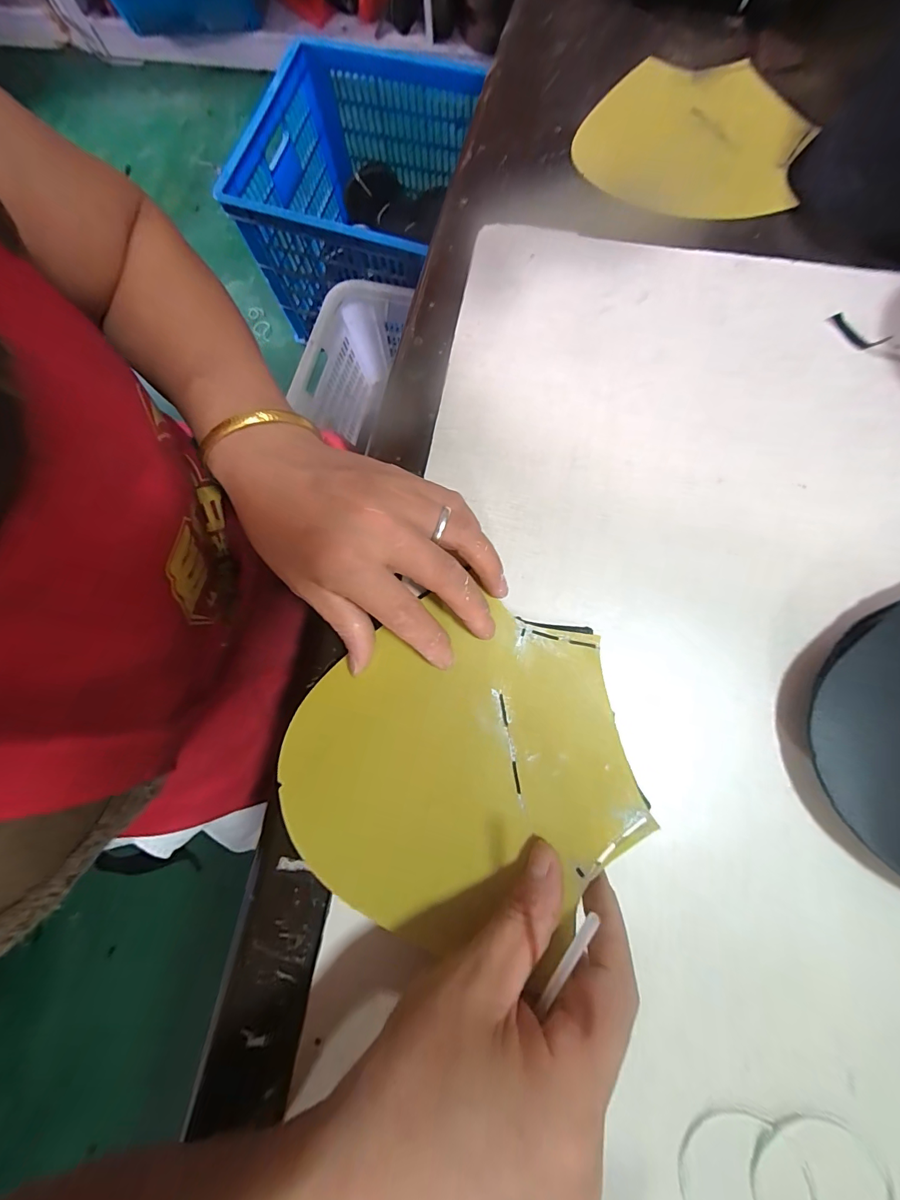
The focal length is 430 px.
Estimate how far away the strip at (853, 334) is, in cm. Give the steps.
Edges: (829, 317), (883, 346)
Real span ≈ 4.2 cm
Span in the image = sqrt((883 - 829)^2 + (346 - 317)^2) = 61 px
Distance from the camera = focal length * real span / span in the image = 430 * 4.2 / 61 = 29.6 cm
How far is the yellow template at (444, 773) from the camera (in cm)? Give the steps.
Edges: (277, 794), (643, 794)
Real span ≈ 19.1 cm
Span in the image = 643 - 277 = 366 px
Distance from the camera = focal length * real span / span in the image = 430 * 19.1 / 366 = 22.4 cm
